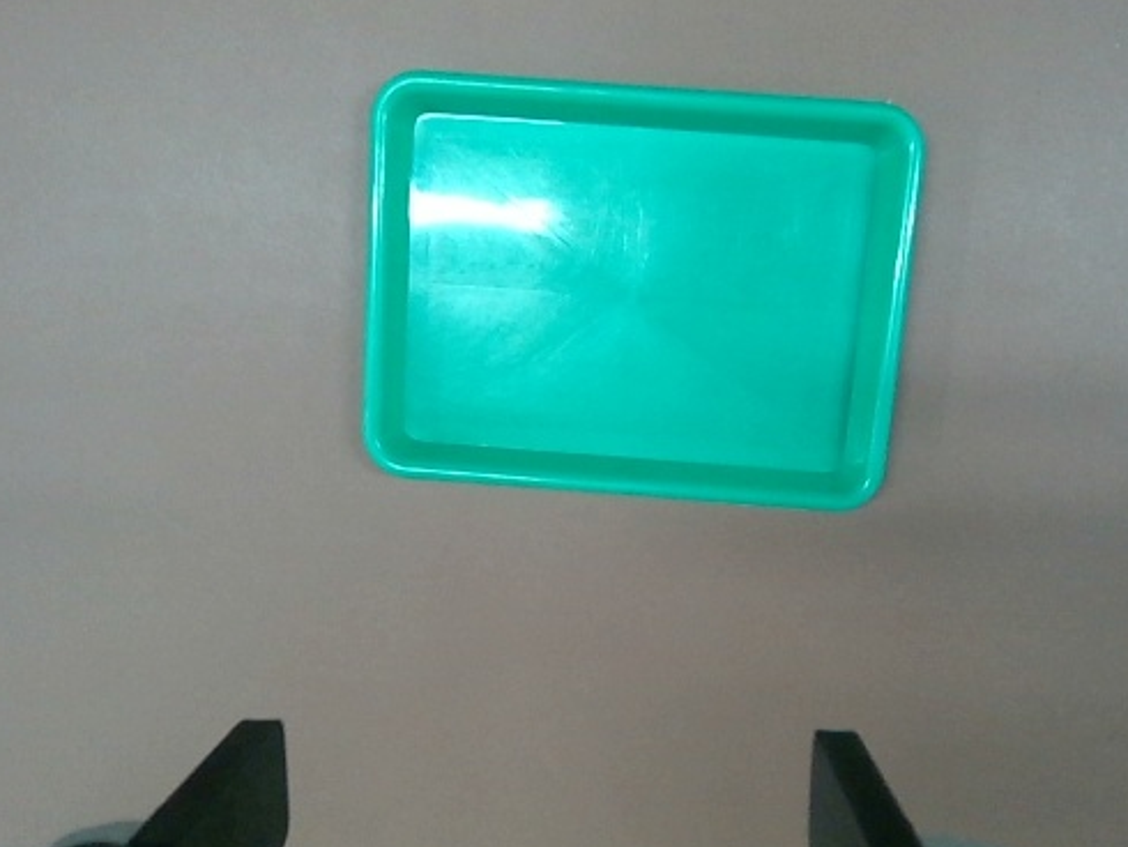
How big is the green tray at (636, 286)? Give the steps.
True size: about 33.6 cm
Edge pixels: (371, 271), (904, 309)
Size in the image = sqrt((904 - 371)^2 + (309 - 271)^2) = 534 px
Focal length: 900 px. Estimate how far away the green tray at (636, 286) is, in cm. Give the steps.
Distance from the camera = focal length * true size / size in the image = 900 * 33.6 / 534 = 56.6 cm
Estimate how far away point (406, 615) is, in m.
0.63
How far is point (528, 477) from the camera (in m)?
0.58
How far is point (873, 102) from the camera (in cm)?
53.5
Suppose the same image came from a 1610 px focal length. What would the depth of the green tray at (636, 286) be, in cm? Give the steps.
Distance from the camera = focal length * true size / size in the image = 1610 * 33.6 / 534 = 101.3 cm
